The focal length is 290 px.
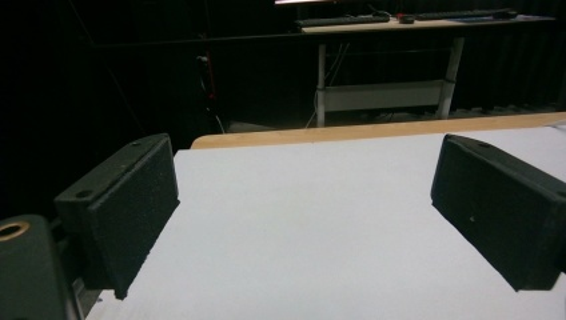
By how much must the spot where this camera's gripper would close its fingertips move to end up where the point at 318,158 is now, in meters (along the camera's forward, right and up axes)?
(0.302, 0.040, 0.005)

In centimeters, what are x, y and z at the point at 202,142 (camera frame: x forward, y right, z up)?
(52.6, -14.7, 3.3)

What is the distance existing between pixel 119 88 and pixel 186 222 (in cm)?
112.0

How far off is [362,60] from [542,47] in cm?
144.9

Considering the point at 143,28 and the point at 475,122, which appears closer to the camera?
the point at 475,122

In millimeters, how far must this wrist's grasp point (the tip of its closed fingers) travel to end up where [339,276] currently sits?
155

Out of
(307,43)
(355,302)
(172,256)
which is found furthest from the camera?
(307,43)

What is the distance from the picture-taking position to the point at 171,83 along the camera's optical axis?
133.0 centimetres

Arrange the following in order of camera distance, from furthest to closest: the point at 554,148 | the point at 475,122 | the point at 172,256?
the point at 475,122 → the point at 554,148 → the point at 172,256

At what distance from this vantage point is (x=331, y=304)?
0.210 metres

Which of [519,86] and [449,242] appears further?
[519,86]

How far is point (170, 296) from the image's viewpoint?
222 mm

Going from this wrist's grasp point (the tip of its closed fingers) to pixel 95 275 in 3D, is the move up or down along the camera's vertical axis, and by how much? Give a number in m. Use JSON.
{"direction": "down", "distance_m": 0.025}

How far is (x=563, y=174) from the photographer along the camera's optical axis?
0.347 m

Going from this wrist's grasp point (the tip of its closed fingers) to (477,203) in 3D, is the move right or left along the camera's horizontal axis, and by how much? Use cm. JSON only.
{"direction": "right", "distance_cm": 4.6}

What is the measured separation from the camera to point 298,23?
136.9cm

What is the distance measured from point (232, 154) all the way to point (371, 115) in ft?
6.103

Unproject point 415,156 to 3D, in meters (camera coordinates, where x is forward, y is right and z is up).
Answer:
(0.403, 0.185, 0.005)

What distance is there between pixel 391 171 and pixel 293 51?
5.949ft

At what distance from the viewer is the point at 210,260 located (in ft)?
0.828

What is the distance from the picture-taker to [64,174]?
1.032 metres

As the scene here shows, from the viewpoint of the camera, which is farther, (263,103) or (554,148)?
(263,103)

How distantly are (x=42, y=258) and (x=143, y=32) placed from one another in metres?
1.281

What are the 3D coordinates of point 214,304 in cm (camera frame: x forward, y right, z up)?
(21.4, -5.1, -10.7)

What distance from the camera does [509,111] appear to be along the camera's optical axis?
7.611 ft

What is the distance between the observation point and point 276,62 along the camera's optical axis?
2.032m

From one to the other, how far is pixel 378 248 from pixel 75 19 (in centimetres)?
125.3
